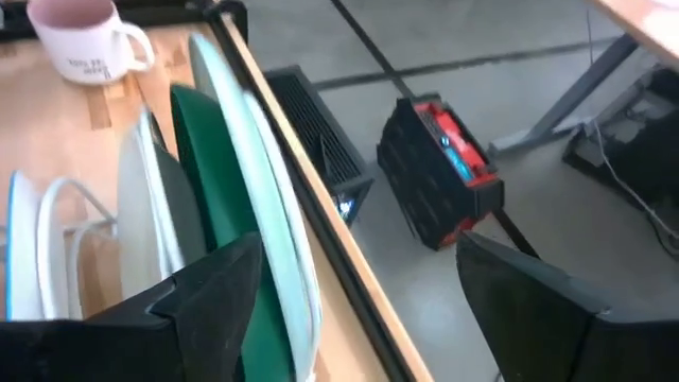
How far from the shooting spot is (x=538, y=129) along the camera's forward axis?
1824 mm

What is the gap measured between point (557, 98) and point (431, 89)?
875 millimetres

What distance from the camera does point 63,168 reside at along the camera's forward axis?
40.8cm

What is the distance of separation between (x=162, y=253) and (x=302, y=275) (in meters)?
0.07

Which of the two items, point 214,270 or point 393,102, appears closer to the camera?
point 214,270

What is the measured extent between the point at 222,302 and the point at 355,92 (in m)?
1.85

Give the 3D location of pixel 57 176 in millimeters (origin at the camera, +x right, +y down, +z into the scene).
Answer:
(-328, -14, 401)

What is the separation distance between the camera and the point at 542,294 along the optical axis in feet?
0.23

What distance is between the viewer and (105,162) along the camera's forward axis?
0.42m

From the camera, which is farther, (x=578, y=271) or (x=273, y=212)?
(x=578, y=271)

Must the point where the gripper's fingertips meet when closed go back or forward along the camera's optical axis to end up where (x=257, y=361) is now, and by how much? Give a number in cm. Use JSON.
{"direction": "forward", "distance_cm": 4.9}

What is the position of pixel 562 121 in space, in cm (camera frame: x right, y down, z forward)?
(116.0, -34.8, 177.5)

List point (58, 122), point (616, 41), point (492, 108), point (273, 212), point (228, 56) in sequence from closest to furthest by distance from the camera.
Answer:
point (273, 212) → point (58, 122) → point (228, 56) → point (616, 41) → point (492, 108)

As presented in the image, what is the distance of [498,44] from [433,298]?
1971 millimetres

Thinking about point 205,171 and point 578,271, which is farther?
point 578,271

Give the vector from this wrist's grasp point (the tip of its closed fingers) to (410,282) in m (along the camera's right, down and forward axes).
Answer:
(0.259, 0.336, 1.196)

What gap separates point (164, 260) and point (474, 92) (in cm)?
217.1

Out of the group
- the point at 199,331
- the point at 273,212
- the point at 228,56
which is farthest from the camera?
the point at 228,56

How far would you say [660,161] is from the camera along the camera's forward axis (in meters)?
1.59

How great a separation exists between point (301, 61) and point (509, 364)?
199.5 centimetres

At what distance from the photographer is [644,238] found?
5.432 ft

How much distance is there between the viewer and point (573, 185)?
1766mm

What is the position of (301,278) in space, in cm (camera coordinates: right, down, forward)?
(-1.8, 4.4, 17.2)

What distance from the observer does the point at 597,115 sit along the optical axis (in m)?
1.84

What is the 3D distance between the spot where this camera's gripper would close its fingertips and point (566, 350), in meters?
0.06

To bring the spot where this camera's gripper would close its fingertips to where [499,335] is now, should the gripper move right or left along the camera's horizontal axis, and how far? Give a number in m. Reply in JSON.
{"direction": "right", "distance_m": 0.029}

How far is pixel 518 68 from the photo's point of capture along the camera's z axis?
2.28 m
